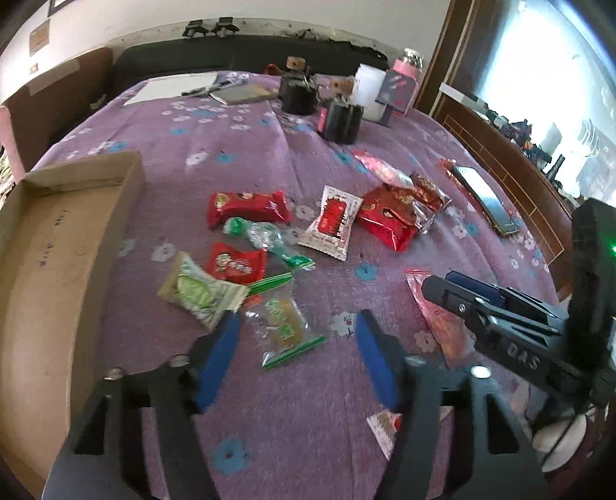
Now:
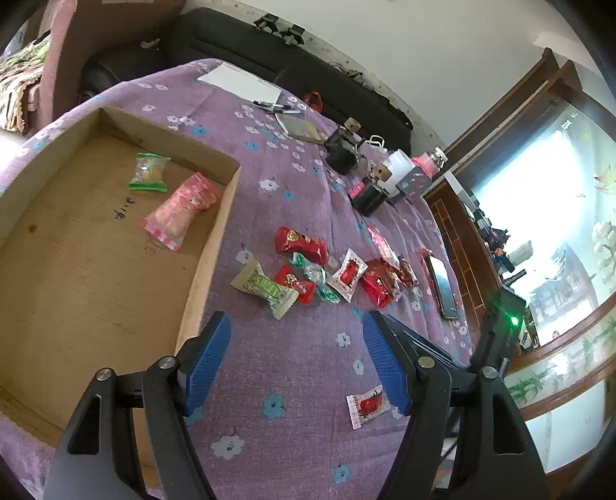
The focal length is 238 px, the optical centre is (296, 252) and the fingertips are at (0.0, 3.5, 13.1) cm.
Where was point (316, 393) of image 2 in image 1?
[307, 425]
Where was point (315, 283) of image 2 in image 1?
[265, 249]
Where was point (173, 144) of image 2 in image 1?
[81, 172]
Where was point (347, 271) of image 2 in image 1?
[326, 216]
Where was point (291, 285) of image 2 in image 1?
[226, 272]
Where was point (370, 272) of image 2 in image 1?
[370, 207]
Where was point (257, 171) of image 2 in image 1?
[183, 152]
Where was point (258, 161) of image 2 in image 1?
[185, 142]
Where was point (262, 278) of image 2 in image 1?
[184, 279]
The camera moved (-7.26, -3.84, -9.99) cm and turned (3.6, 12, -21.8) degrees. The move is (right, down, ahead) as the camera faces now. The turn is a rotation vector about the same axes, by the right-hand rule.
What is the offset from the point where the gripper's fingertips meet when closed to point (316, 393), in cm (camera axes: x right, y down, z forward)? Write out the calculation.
Match in image 1: (307, 425)
Lens distortion: too large to triangulate
Depth ~ 19.8 cm
Right of the camera ~ 1.9 cm
Down from the camera ~ 13.5 cm
From the fingertips = (right, down, depth) - fingertips = (1.9, 13.5, 19.8) - (0.0, 3.5, 13.1) = (1.9, 10.0, 6.7) cm
If I closed now, would that point be between the fingertips? no
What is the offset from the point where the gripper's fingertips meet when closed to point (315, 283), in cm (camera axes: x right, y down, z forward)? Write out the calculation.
Match in image 1: (265, 249)
Lens distortion: small
Without the rotation = (265, 249) rotated by (-3.6, -12, 21.8) degrees = (214, 242)
Disparity in x = 214 - 315 = -101 px
Pixels from centre = 214 - 296 = -82 px
Depth = (focal length * move right - pixels from centre * move ahead) / disparity = (238 * (-7.26) - (-82) * (-9.99)) / (-101) = (-1727.88 - 819.18) / (-101) = -2547.06 / (-101) = 25.2 cm
Right of the camera = (x - centre x) * depth / focal length = (315 - 296) * 25.2 / 238 = 2.0 cm
Down from the camera = (y - centre y) * depth / focal length = (283 - 252) * 25.2 / 238 = 3.3 cm
From the fingertips = (right, down, depth) - fingertips = (2.0, 3.3, 25.2) - (0.0, 3.5, 13.1) = (2.0, -0.2, 12.1) cm
If I closed now, would that point be between the fingertips? no
